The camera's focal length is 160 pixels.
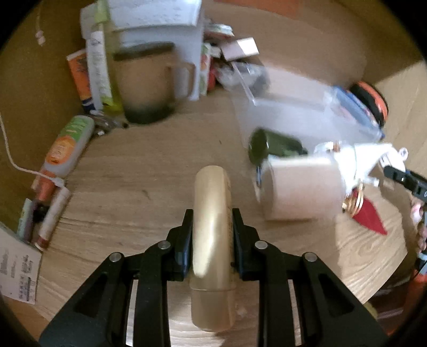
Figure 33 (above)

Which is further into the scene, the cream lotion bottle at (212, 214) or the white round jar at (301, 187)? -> the white round jar
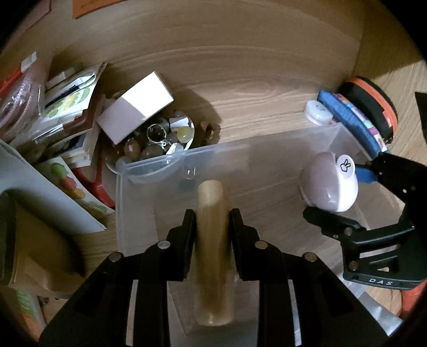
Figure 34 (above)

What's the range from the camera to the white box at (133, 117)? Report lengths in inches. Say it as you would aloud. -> five inches
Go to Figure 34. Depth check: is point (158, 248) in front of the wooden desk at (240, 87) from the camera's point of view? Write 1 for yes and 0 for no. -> 1
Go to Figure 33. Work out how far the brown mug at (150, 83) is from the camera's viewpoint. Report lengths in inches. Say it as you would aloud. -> seven inches
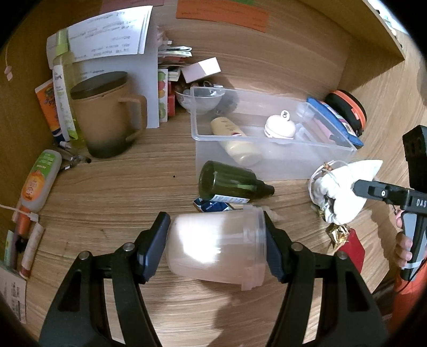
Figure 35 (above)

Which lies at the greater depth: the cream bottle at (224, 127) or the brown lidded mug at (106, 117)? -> the cream bottle
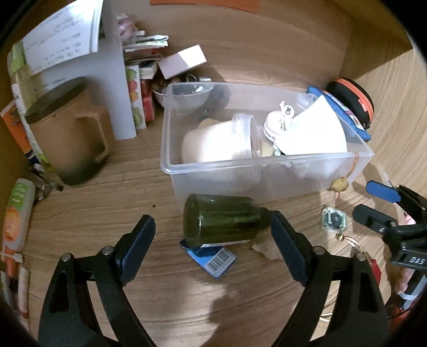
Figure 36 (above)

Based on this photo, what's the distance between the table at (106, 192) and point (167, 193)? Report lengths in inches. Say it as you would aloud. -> three inches
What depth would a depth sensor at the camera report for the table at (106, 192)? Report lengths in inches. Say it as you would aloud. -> six inches
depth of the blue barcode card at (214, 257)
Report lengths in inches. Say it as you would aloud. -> five inches
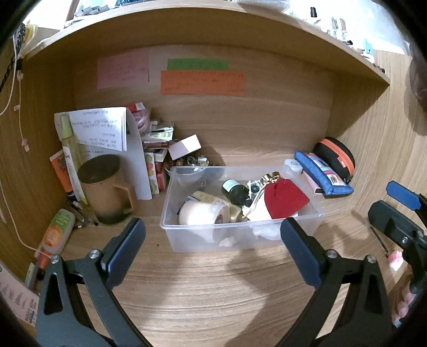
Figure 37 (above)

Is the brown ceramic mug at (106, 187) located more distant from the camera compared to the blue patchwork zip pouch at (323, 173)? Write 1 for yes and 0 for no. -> 0
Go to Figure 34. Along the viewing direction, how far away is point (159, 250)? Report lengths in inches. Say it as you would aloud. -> three inches
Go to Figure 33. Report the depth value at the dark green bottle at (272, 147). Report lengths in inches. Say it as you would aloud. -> six inches
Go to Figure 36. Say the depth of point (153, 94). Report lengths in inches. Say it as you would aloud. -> nine inches
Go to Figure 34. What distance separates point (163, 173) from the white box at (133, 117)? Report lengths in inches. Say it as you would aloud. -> two inches
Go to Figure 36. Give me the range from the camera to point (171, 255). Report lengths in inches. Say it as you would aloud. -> five inches
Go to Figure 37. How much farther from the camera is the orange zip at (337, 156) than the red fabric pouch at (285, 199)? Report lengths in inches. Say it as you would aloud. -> four inches
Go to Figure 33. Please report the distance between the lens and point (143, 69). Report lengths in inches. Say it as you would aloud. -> six inches
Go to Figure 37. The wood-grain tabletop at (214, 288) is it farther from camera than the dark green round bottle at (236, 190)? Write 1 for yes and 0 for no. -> 0
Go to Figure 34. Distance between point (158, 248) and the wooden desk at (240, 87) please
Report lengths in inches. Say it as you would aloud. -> nine inches
